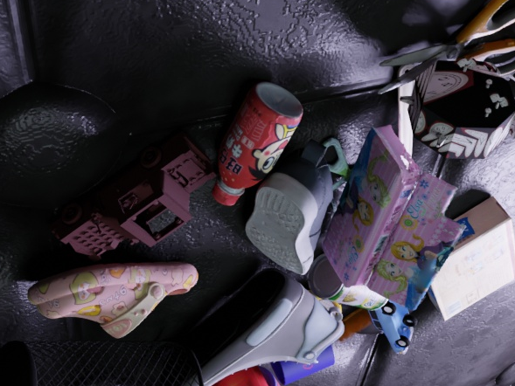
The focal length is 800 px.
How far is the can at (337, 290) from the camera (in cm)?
115.3
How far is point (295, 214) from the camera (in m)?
0.903
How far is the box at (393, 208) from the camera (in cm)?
98.8
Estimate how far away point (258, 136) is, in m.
0.811
